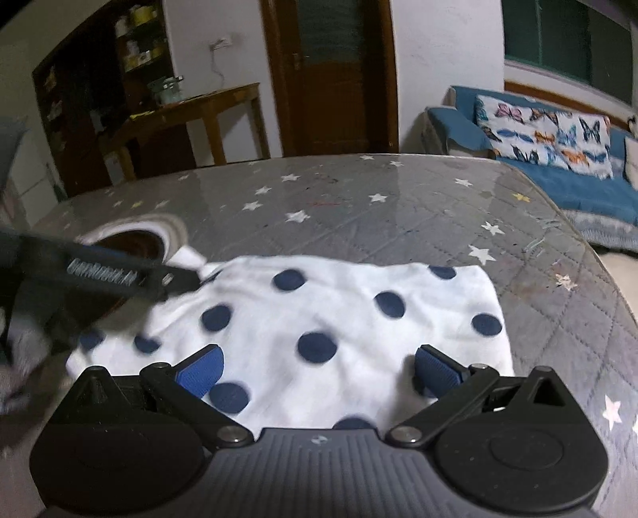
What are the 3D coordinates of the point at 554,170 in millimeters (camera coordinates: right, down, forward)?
(1349, -619, 1229)

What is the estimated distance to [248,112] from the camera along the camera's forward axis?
194.3 cm

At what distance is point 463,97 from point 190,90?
2.00m

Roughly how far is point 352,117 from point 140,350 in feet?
7.61

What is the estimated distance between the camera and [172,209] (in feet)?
1.32

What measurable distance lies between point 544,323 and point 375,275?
0.447 feet

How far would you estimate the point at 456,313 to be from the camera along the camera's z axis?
0.526 ft

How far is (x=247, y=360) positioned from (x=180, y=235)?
255mm

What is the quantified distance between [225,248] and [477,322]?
0.24m

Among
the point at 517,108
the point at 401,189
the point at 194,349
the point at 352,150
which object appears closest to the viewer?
the point at 194,349

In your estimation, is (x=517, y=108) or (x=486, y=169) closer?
(x=486, y=169)

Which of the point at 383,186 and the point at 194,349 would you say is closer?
the point at 194,349

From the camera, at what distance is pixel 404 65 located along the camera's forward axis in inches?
60.63

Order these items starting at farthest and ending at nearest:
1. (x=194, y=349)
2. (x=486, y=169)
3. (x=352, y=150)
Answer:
(x=352, y=150), (x=486, y=169), (x=194, y=349)

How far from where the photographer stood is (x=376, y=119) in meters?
2.02

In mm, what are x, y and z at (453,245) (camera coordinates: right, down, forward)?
(124, -30, 254)

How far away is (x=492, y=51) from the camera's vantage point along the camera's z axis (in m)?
1.29

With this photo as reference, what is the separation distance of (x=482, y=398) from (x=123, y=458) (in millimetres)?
91

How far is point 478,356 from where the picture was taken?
13.8 cm

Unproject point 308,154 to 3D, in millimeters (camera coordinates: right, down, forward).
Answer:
(-92, -1015, 2291)

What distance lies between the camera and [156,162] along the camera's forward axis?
7.630 feet

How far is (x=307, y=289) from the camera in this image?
6.74 inches
